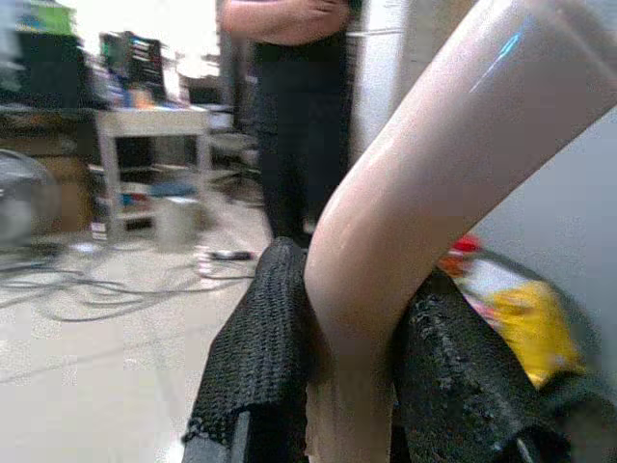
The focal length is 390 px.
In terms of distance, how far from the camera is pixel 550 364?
2.157 ft

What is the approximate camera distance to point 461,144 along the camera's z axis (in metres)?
0.061

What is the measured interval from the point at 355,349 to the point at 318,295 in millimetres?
13

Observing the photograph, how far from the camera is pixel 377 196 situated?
6.5cm

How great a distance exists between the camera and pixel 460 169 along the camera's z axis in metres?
0.061

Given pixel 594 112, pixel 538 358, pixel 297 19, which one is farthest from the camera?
pixel 297 19

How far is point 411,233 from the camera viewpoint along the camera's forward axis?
64 mm

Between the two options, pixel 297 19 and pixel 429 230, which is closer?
pixel 429 230

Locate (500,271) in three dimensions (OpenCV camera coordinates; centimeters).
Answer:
(42.2, 9.9, 86.4)

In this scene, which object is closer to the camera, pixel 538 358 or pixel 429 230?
pixel 429 230

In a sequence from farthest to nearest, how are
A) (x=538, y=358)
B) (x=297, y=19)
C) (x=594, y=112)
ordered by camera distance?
(x=297, y=19) → (x=538, y=358) → (x=594, y=112)

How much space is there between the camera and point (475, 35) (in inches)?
2.36

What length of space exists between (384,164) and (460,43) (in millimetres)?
22

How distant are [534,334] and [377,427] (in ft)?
2.321

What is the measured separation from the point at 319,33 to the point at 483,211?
106.3cm

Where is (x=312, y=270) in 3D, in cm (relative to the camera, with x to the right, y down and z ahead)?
(0.1, 0.8, 7.3)

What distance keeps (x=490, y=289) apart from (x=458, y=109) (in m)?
0.881

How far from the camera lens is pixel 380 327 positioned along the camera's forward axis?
0.236 feet

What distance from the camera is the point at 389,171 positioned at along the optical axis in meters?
0.064

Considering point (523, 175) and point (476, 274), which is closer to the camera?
point (523, 175)

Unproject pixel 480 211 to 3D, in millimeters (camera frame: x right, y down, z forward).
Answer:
(28, -2, 64)

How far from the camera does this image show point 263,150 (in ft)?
4.175
